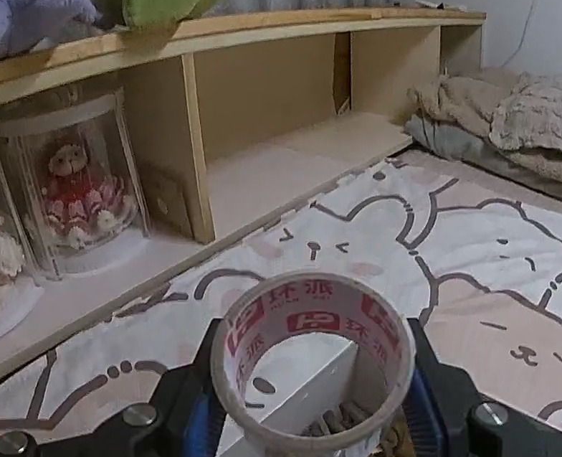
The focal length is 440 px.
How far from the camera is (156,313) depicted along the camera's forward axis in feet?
1.546

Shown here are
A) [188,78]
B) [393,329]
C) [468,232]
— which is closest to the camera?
[393,329]

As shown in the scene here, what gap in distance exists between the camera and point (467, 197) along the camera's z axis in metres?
0.732

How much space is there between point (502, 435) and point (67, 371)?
42.8cm

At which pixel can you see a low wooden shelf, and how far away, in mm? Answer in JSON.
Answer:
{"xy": [186, 85], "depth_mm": 476}

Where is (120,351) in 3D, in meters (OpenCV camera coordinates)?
(-0.166, 0.126, 0.421)

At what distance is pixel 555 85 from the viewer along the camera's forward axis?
0.796 m

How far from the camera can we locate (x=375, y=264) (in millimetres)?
579

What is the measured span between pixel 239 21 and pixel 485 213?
19.52 inches

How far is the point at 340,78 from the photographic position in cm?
110.0

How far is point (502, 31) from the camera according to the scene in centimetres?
107.7

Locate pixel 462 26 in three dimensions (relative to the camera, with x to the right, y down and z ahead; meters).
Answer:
(0.534, -0.603, 1.140)

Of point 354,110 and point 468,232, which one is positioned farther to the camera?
point 354,110

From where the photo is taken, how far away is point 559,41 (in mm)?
973

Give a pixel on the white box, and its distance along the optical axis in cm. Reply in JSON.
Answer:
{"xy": [300, 390], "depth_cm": 26.8}

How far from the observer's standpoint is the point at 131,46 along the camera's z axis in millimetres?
404

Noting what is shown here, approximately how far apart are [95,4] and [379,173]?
0.558 meters

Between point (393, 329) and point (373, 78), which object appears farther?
point (373, 78)

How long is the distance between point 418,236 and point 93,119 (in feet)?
1.584
